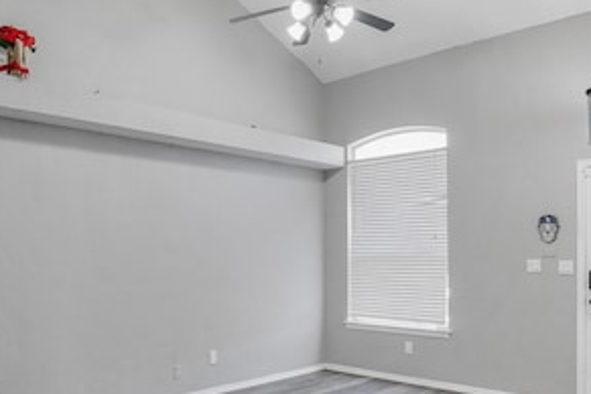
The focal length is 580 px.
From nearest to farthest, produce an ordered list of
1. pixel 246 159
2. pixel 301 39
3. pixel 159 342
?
pixel 301 39 < pixel 159 342 < pixel 246 159

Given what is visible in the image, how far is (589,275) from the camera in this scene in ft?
16.7

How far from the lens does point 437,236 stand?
19.8 ft

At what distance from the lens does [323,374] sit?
6.38m

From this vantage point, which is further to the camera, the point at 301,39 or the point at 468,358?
the point at 468,358

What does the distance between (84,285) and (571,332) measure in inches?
165

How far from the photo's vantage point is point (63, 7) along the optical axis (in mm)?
4658

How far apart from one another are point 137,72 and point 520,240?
12.5 ft

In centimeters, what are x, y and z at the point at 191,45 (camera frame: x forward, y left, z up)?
(562, 101, 143)

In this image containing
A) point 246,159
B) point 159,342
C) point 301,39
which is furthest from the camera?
point 246,159

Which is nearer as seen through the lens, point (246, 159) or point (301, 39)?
point (301, 39)

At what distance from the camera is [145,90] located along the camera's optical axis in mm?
5175

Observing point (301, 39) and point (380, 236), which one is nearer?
point (301, 39)

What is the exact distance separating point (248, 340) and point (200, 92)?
99.7 inches

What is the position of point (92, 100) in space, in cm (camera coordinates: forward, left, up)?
(435, 155, 72)

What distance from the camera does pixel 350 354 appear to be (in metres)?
6.50

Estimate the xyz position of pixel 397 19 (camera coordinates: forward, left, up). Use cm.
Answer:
(583, -96, 170)

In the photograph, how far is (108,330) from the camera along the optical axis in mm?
4661

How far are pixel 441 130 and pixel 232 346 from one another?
3.05m

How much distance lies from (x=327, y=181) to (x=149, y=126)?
9.03 feet

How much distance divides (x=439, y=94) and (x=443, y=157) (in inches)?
25.2

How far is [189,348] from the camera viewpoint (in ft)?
17.3

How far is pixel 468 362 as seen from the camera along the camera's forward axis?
5.62 m
